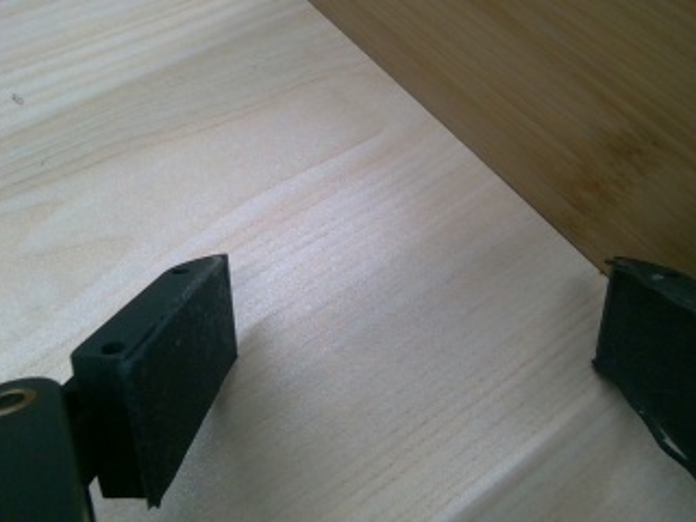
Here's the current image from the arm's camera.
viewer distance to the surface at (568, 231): 142 mm
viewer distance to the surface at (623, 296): 90 mm
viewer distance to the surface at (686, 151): 100 mm
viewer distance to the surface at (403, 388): 128 mm
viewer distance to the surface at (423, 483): 117 mm
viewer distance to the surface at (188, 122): 174 mm
